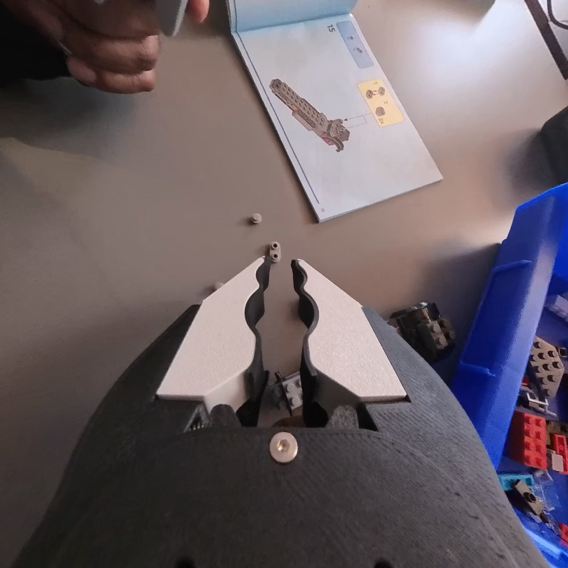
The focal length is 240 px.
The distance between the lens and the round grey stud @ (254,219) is 18 centimetres.
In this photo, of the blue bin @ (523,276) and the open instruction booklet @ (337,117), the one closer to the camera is the blue bin.
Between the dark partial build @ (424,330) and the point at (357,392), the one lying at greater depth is the dark partial build @ (424,330).
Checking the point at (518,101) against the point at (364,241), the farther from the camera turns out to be the point at (518,101).
